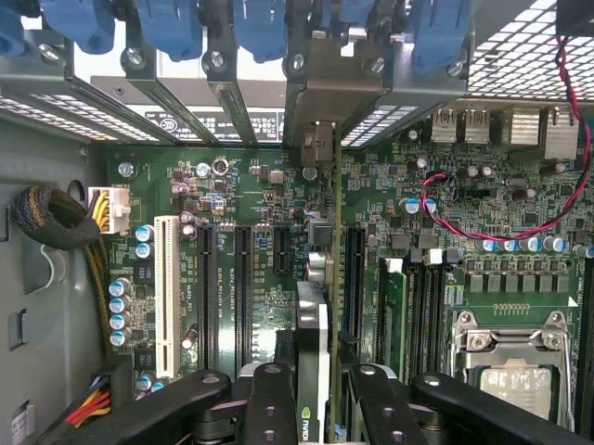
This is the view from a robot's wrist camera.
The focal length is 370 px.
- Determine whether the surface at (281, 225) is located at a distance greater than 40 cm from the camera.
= No
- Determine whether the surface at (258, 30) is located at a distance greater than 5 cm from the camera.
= Yes
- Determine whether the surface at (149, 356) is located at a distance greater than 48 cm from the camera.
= No
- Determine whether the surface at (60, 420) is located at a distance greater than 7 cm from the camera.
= Yes
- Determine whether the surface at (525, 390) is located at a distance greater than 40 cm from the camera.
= No
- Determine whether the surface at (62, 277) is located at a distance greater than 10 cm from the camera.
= Yes
